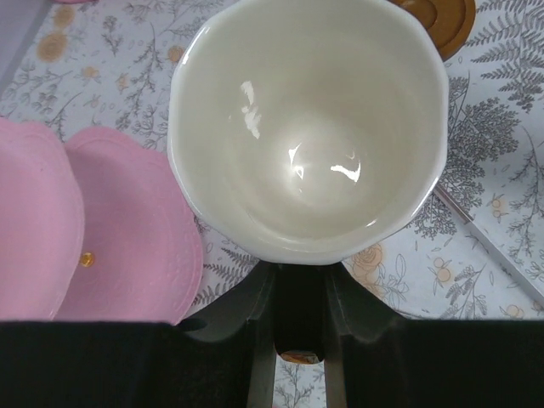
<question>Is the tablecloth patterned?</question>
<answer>Yes, it has a pattern of plants and flowers.</answer>
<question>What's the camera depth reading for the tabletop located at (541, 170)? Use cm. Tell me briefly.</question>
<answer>Roughly 29.2 cm from the viewpoint.</answer>
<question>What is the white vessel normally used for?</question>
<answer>It is normally used for holding drinks or food.</answer>
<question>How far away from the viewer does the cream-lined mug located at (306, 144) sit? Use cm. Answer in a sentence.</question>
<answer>It's roughly 13.9 cm from the lens.</answer>
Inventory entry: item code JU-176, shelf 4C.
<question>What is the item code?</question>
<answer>JU-176</answer>
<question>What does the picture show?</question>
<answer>A dark gripper is at a glossy white cup-like vessel above a botanical-print surface, with pink scalloped dishes to the left and a round brown object behind.</answer>
